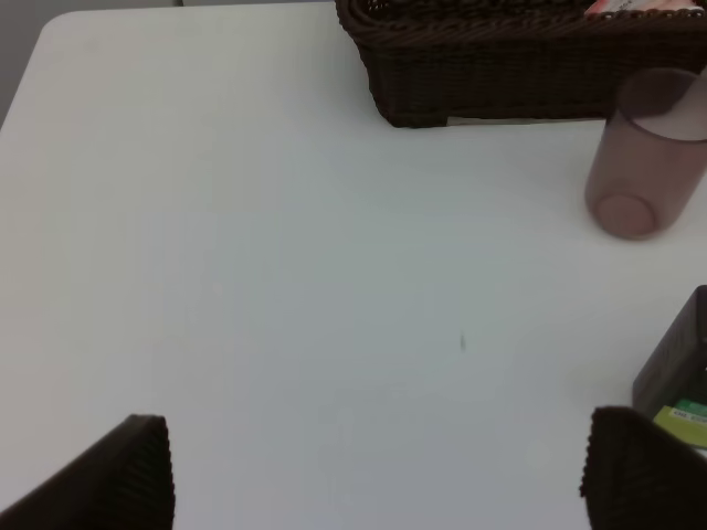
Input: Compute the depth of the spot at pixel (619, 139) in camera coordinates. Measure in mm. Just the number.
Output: 437
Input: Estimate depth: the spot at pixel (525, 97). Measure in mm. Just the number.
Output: 537
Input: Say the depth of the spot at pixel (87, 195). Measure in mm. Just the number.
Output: 538
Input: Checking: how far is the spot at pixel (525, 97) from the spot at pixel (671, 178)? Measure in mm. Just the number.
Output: 147
